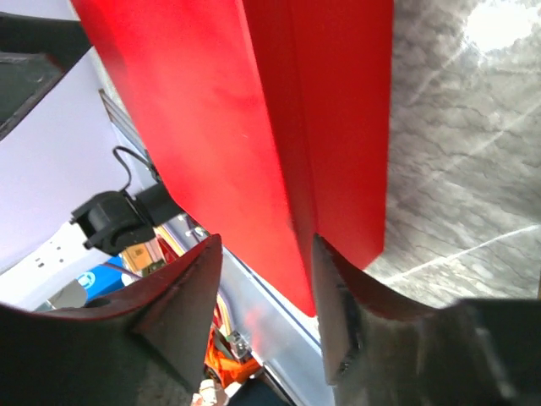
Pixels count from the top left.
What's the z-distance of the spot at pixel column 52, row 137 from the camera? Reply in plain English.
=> Close to 642 mm.
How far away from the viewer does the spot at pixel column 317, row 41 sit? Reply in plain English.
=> 113 mm or so.
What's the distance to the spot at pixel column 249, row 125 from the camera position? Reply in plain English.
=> About 124 mm.
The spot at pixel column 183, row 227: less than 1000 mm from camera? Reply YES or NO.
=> YES
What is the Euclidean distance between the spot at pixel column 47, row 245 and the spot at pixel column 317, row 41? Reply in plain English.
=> Best guess: 493 mm.
